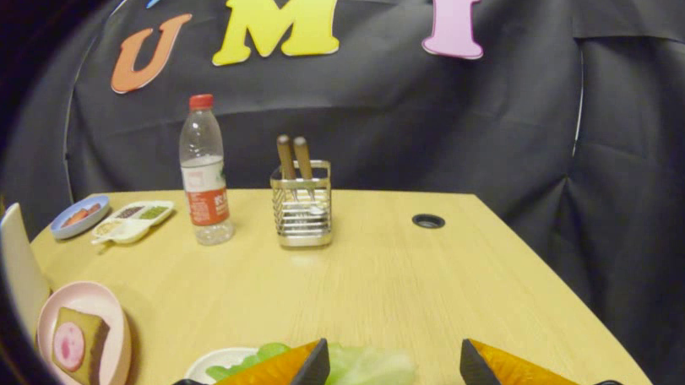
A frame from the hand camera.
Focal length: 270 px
(1) How far does the camera sit from the spot at pixel (594, 219)?
Solution: About 20.0 inches
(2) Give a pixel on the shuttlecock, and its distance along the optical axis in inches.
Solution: This image doesn't seem to have a shuttlecock in it.
(3) Is the white tray at (225, 357) at a shallower depth than the spot at pixel (476, 309)? Write 1 for yes and 0 for no.
Solution: 1
(4) Give me the range from the camera to the spot at pixel (323, 263).
Solution: About 12.8 inches
(5) Tell me how far into the scene the light wood worktop at (381, 288) sits, measured from the camera.
Solution: About 10.9 inches
